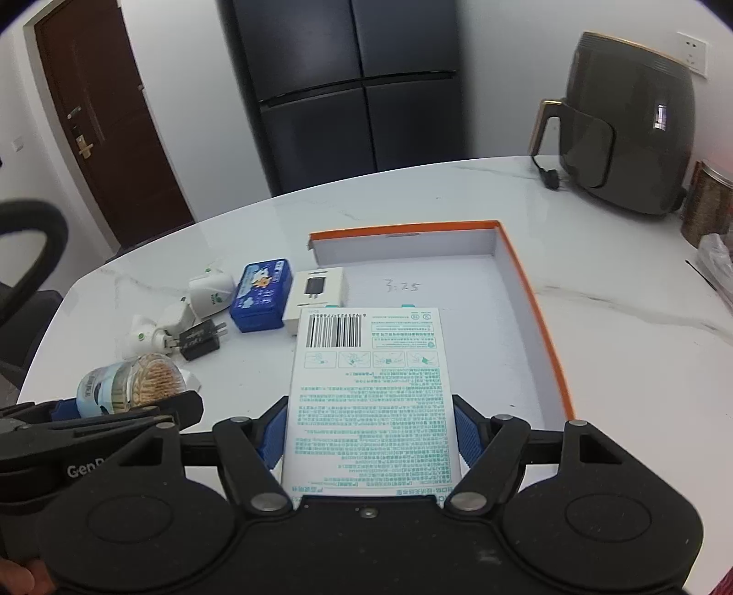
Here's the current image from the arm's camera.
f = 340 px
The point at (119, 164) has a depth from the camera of 167.4 cm.
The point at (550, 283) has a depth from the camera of 36.4 cm.
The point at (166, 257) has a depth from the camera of 53.3 cm.
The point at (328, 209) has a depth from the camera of 53.9 cm.
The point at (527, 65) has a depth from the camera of 76.9 cm.
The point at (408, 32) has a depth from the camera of 94.4 cm.
